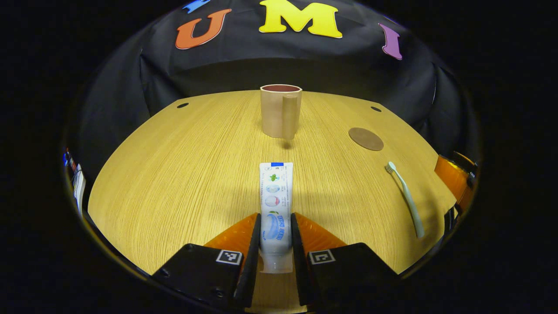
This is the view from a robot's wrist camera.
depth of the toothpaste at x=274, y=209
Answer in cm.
It's 12.5 centimetres away.
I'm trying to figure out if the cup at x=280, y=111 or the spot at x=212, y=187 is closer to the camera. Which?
Pretty sure it's the spot at x=212, y=187.
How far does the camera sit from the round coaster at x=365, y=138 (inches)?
It's about 10.4 inches away.
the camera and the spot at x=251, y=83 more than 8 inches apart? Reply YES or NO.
YES.
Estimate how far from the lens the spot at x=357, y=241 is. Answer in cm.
I'd say 11.8 centimetres.
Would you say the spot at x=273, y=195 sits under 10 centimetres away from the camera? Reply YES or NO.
NO.
